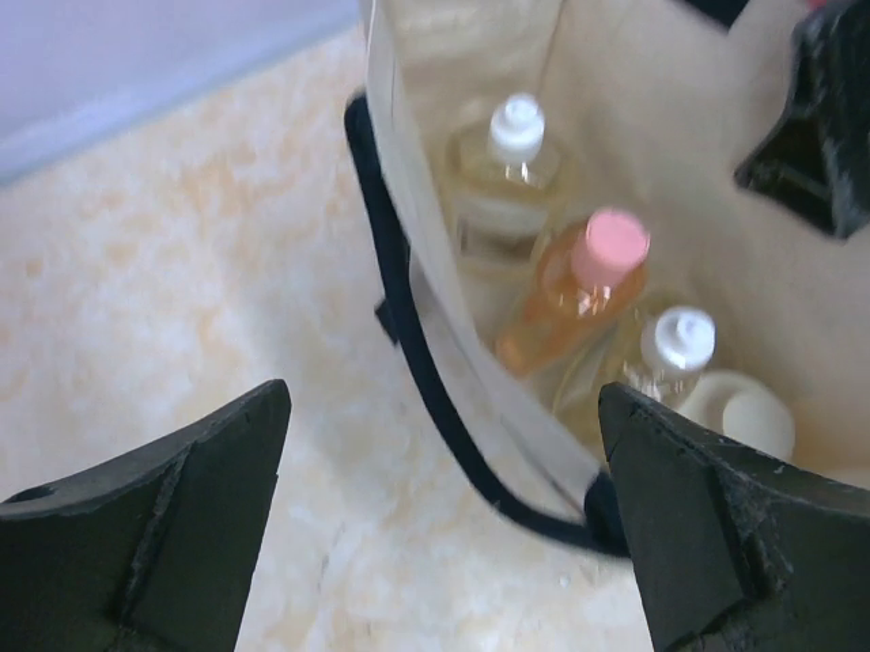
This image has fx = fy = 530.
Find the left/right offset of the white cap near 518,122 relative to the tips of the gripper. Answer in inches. right by 1.5 inches
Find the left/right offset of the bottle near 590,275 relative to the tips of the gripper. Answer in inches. right by 2.9 inches
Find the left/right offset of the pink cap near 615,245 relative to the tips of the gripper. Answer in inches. right by 3.1 inches
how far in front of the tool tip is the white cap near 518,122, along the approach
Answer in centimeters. approximately 18.7 centimeters
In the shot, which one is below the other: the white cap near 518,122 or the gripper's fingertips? the gripper's fingertips
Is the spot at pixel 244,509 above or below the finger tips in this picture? below
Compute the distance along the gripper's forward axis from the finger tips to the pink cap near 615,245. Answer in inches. approximately 4.3 inches
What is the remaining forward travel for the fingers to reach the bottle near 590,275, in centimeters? approximately 11.3 centimeters
